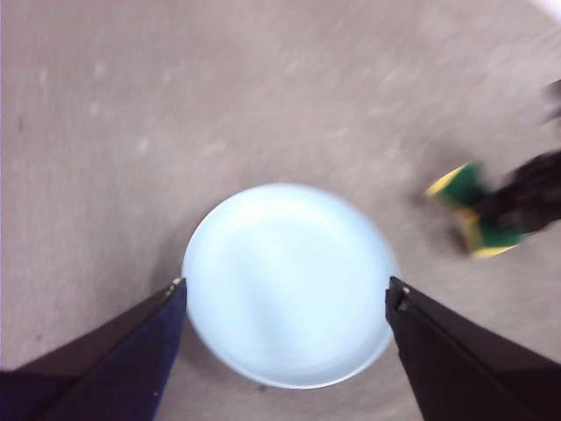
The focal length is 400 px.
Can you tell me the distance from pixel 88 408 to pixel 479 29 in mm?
908

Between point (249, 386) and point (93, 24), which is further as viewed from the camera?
point (93, 24)

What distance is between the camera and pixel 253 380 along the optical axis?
30.8cm

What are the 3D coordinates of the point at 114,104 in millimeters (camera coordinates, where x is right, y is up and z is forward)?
(-210, 129, 485)

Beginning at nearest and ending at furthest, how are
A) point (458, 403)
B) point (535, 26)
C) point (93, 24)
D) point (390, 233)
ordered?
point (458, 403)
point (390, 233)
point (93, 24)
point (535, 26)

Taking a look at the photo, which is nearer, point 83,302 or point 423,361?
point 423,361

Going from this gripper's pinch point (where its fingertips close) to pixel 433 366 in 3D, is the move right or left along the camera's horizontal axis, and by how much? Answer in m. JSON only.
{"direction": "right", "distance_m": 0.036}

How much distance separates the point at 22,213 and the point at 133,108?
18.1 cm

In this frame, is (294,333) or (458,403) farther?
(294,333)

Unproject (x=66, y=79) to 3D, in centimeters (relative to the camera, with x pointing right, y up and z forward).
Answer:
(-27.4, 16.3, 49.6)

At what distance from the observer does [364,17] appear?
732 mm

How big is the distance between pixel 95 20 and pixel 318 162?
1.291 ft

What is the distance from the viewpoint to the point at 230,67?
57.4cm

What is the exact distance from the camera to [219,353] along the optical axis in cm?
31.3

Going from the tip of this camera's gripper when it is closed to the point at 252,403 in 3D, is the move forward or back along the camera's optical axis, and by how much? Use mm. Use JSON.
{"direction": "forward", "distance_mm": 182}

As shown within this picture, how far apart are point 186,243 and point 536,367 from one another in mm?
346

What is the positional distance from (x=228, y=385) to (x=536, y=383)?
291mm

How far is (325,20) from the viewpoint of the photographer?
69.9cm

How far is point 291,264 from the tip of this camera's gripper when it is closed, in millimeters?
259

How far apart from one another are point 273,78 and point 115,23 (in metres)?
0.246

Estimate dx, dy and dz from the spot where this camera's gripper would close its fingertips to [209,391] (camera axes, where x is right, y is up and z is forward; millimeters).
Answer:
(-61, -115, 182)

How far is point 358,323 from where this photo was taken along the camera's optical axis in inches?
14.27

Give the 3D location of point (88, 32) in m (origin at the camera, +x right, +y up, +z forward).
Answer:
(-0.277, 0.250, 0.560)

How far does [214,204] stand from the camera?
1.390 feet

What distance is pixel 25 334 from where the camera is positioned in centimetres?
31.4

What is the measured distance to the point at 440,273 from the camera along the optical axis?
1.387 ft

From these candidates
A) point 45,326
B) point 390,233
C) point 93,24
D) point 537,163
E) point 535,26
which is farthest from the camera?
point 535,26
